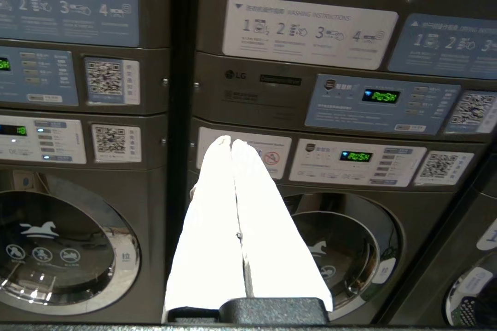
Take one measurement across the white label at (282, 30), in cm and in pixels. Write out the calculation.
True size ~ 28.4 cm
Endpoints: (225, 24), (388, 41)
Apparent size = sqrt((388 - 225)**2 + (41 - 24)**2) = 164 px
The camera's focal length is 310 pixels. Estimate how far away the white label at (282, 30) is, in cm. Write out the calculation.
Distance from the camera = focal length * true size / apparent size = 310 * 28.4 / 164 = 53.7 cm
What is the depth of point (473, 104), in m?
0.60
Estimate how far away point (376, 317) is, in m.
1.04
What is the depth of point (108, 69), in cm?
56.6
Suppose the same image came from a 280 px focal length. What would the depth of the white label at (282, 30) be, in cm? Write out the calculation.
Distance from the camera = focal length * true size / apparent size = 280 * 28.4 / 164 = 48.5 cm
